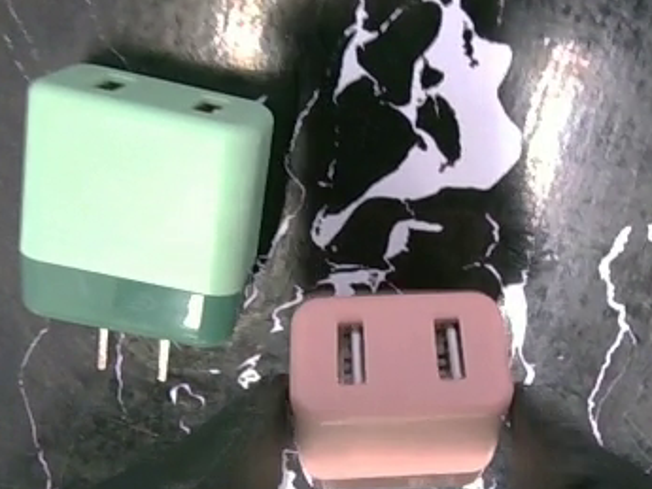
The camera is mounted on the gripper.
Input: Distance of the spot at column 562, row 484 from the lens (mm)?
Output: 101
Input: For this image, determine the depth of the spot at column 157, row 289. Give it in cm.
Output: 14.1
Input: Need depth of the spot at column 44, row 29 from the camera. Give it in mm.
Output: 152
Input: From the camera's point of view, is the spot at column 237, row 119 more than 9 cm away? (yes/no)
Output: yes
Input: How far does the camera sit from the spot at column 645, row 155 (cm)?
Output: 15.0
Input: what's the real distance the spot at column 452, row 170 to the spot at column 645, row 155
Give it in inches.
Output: 1.6
